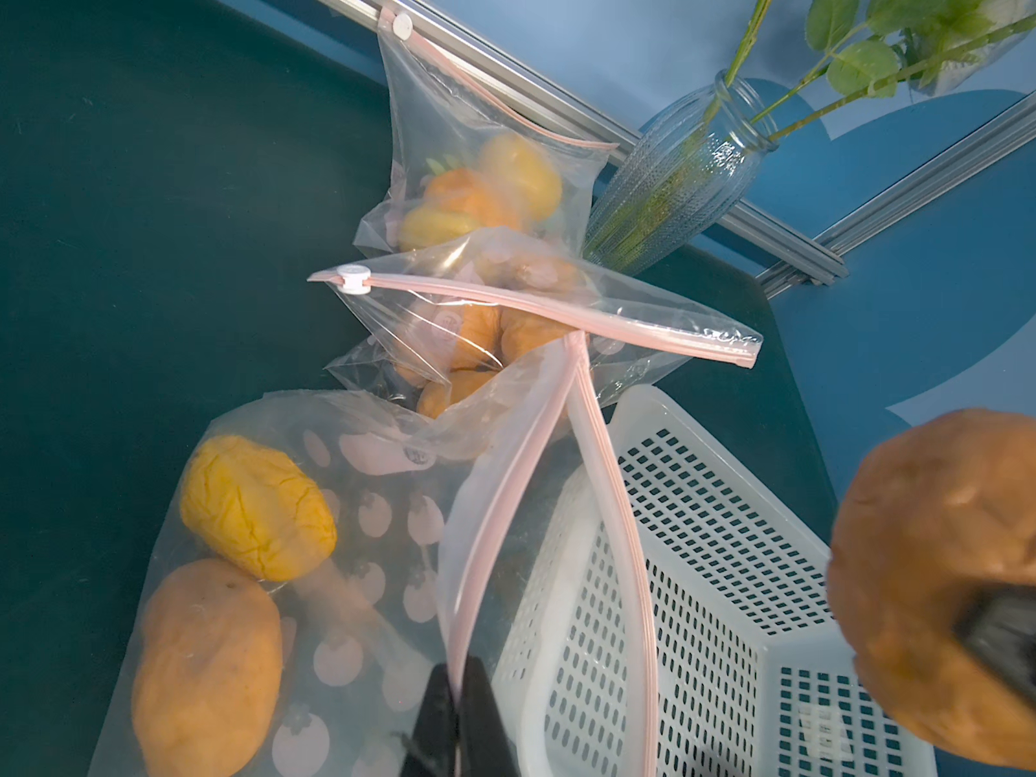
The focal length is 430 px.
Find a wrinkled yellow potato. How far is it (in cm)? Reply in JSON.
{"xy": [255, 508], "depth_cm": 19.9}
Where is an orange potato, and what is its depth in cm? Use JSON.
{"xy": [210, 667], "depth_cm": 17.7}
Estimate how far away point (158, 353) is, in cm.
26.0
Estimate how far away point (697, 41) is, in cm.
42.6
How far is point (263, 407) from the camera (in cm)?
27.1
